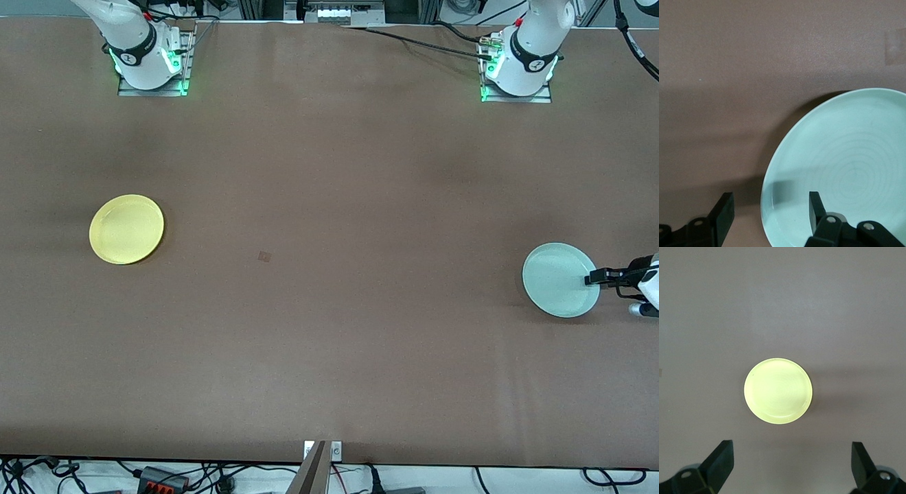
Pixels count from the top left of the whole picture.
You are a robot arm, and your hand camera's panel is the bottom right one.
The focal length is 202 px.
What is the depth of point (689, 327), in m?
0.54
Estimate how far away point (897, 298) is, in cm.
51.9
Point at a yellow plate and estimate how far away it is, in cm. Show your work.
Location: (777, 391)
Endpoints: (754, 367), (802, 415)
Size in the image = √((802 - 754)² + (415 - 367)²) = 68 px
Physical size ≈ 18.6 cm
Depth = focal length · physical size / size in the image = 202 · 18.6 / 68 = 55.3 cm
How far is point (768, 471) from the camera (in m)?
0.61
